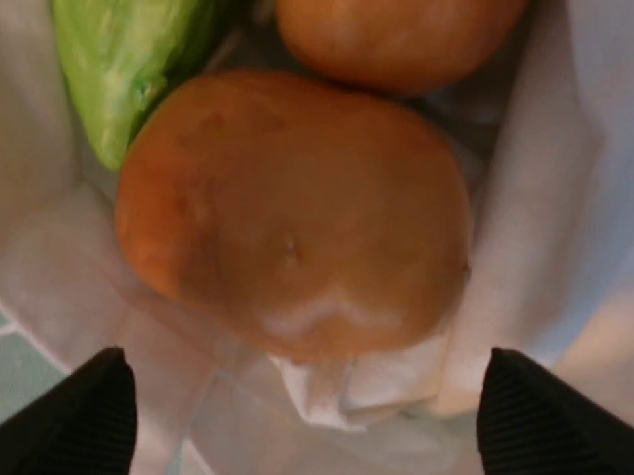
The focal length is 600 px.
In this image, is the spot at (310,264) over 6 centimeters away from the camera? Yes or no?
yes
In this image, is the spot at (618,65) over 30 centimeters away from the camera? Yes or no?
no
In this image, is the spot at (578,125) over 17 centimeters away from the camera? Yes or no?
no
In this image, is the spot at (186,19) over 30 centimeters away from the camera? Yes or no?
no
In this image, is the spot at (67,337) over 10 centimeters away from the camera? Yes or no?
yes
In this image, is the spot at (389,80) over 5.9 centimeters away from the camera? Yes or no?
yes
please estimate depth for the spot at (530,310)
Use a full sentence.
From the viewpoint of this photo, the spot at (530,310) is 14.1 centimeters away.
